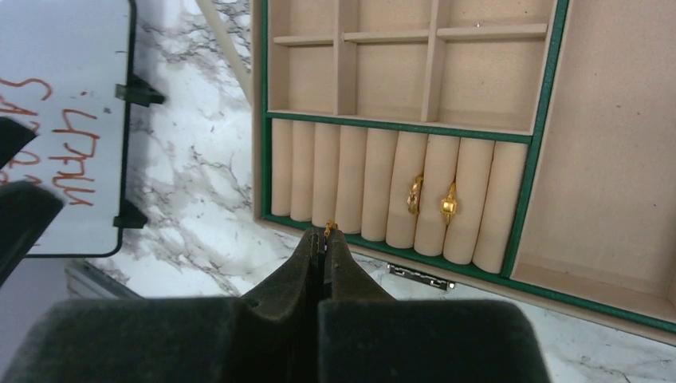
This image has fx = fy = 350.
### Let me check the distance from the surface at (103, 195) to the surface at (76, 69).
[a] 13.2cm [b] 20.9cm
a

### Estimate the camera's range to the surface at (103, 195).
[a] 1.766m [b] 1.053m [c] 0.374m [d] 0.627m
c

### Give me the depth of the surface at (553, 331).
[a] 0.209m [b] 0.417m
a

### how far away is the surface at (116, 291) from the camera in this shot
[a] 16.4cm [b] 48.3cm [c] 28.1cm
b

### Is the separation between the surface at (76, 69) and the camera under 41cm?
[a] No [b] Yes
b

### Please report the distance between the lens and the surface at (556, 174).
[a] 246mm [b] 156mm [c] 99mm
b

